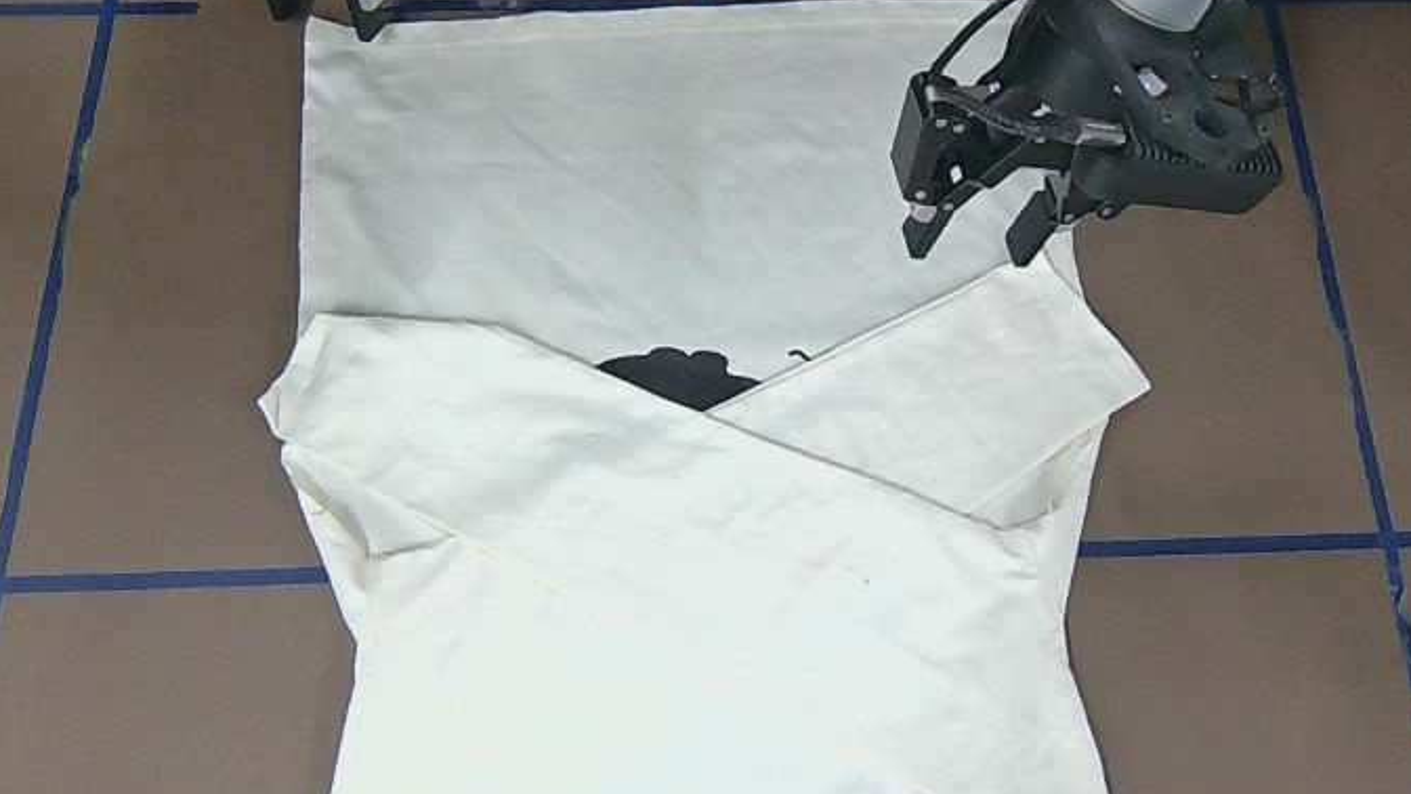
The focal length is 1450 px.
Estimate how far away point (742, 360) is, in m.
0.884
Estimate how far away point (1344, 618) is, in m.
0.840
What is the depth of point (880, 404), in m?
0.877
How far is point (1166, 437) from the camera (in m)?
0.881
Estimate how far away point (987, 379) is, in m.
0.885
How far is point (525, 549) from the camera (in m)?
0.820
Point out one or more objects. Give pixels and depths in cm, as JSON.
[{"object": "cream long-sleeve cat shirt", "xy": [693, 608], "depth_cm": 81.6}]
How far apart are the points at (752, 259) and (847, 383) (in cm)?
10.4
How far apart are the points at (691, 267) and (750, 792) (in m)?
0.325
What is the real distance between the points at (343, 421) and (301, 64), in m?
0.270
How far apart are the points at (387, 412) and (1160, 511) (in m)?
0.459
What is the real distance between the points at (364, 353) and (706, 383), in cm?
20.2
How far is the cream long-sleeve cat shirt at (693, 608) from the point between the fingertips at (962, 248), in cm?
25.5
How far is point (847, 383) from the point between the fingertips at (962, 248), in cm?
16.6
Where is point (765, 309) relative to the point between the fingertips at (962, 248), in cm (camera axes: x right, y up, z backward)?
-10.5, -2.4, -16.5
